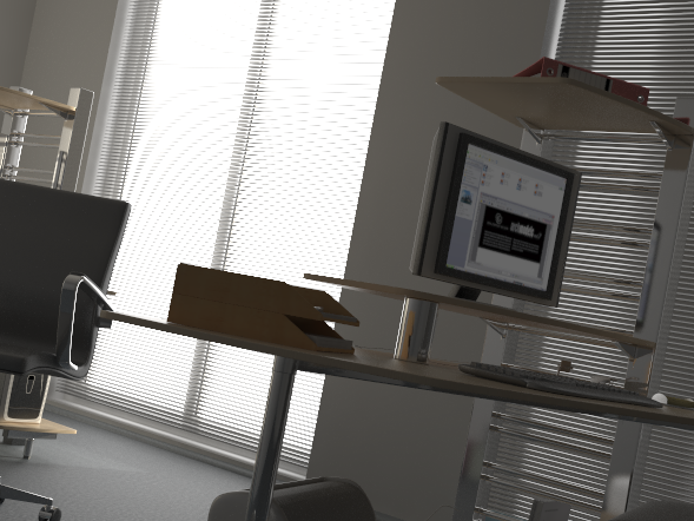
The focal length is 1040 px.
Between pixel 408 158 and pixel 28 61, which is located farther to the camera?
pixel 28 61

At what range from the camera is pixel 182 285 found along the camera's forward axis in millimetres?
2018

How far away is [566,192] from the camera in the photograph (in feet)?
9.09

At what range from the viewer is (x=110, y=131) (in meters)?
6.02

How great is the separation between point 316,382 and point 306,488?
8.35 ft

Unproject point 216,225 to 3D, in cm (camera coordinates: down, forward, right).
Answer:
(-18, 548, -67)

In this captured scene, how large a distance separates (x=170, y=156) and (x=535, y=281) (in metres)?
3.28

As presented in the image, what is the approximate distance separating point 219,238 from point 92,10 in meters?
1.71

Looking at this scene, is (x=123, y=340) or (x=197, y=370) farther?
(x=123, y=340)

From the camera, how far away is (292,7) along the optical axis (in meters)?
5.19

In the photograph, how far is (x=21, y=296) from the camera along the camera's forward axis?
342cm

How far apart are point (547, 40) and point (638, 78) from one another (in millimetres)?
432

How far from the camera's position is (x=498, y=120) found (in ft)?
13.9

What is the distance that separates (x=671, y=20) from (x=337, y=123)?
1.64 metres

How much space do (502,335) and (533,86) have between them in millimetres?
795

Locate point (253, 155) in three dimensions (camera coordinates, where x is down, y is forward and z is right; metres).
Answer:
(-0.52, 5.20, -0.45)

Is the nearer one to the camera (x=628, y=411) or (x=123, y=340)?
(x=628, y=411)

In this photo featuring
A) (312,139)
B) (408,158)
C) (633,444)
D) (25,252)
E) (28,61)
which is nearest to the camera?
(633,444)

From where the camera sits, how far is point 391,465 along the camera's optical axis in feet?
14.1

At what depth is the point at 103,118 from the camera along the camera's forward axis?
6007mm

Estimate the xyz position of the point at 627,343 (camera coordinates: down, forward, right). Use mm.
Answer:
(222, 2756, 752)

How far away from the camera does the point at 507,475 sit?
403 cm

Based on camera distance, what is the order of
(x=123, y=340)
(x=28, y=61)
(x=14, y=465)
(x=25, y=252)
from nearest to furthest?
(x=25, y=252) < (x=14, y=465) < (x=123, y=340) < (x=28, y=61)
